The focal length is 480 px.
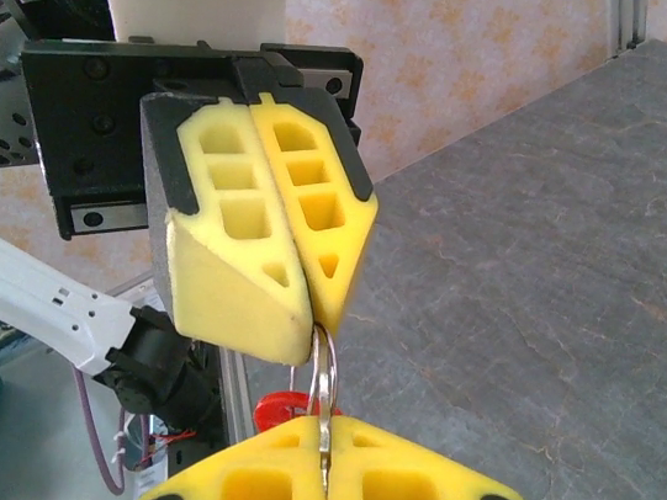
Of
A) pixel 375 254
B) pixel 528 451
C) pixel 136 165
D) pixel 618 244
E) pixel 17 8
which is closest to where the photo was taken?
pixel 136 165

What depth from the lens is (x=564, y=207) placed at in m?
0.55

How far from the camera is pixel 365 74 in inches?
27.45

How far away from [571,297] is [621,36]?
1.701 feet

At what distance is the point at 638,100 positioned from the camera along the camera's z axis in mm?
625

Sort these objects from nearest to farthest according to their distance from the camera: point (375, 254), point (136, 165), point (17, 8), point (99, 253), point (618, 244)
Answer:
1. point (136, 165)
2. point (17, 8)
3. point (618, 244)
4. point (375, 254)
5. point (99, 253)

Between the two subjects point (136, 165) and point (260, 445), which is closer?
point (260, 445)

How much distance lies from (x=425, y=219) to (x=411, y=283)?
10.7cm

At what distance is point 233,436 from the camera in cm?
50.0

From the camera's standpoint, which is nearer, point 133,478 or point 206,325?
point 206,325

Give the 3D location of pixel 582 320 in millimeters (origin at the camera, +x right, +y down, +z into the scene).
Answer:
(231, 66, 444)

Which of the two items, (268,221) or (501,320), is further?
(501,320)

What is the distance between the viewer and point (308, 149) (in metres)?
0.13

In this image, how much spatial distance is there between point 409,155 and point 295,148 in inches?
27.19

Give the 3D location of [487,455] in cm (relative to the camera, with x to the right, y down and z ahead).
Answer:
(12.8, 17.0, 39.4)

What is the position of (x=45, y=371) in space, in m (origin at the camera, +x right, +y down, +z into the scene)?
(-0.436, 0.183, 0.715)

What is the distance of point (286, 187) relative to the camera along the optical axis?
113mm

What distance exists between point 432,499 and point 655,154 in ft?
2.01

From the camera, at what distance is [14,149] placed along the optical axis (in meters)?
0.23

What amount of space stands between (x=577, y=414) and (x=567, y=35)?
604mm

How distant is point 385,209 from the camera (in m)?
0.67

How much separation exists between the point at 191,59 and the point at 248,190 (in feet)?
0.15

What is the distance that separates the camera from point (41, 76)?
12.2 centimetres
